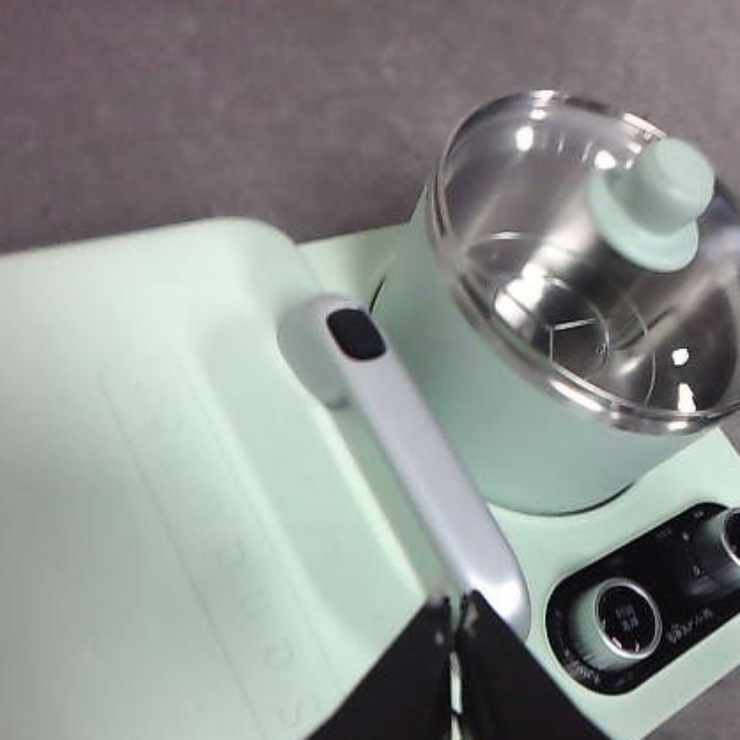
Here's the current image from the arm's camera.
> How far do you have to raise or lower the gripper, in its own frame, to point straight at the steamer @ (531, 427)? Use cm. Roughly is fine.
down: 3 cm
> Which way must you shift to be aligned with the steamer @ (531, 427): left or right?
right
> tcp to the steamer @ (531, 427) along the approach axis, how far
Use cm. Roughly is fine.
17 cm
